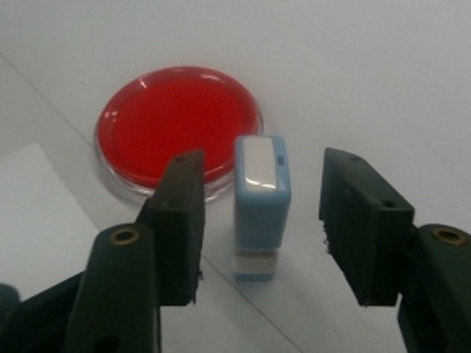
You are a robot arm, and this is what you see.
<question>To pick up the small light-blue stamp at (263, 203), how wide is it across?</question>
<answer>0.013 meters</answer>
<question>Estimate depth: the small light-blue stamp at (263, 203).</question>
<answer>0.086 meters</answer>
